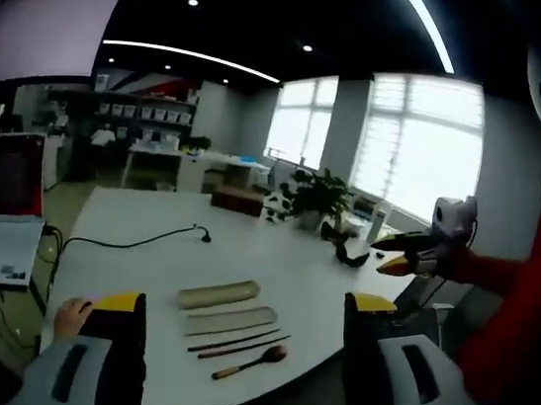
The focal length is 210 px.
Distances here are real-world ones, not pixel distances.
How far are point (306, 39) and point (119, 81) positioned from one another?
4.954 metres

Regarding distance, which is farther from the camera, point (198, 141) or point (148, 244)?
point (198, 141)

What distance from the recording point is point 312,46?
2.691m

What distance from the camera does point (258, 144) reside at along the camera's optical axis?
5.182 metres

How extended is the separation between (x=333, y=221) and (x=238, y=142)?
211.03 inches

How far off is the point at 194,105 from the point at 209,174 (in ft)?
7.687

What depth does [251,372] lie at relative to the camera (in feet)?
1.035

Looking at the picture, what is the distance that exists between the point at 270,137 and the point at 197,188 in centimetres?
239.7

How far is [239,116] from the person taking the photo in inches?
235.18

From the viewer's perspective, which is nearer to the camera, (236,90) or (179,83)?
(179,83)

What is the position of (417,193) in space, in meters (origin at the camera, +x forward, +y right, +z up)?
(2.037, 1.762, 0.103)

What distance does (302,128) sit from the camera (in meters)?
3.877

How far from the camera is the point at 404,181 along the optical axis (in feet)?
7.220

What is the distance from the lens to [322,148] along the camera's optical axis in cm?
342.1

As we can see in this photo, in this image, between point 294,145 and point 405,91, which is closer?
point 405,91

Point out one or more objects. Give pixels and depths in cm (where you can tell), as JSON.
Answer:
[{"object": "white table", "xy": [270, 258], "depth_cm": 79.7}, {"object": "potted plant", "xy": [317, 198], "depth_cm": 114.7}, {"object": "cutlery case", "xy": [230, 320], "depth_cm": 44.7}, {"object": "wooden spoon", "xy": [274, 354], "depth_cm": 36.7}, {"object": "black cable", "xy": [130, 246]}, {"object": "case lid", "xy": [218, 293], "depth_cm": 50.6}]

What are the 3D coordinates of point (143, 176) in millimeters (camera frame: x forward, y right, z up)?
(3727, -2598, 540)

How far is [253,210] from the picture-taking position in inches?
46.91
